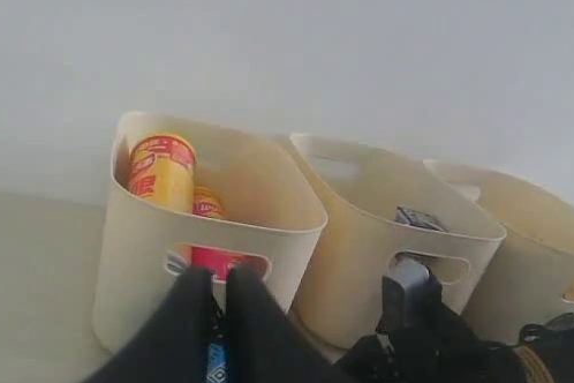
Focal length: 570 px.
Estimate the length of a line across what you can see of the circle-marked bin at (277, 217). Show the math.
True size: about 15.9 cm
Edges: (104, 228), (311, 253)
Size in the image = sqrt((311 - 104)^2 + (253 - 228)^2) = 209 px
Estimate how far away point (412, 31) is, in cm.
66.2
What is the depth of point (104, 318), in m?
0.454
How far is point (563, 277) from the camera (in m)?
0.537
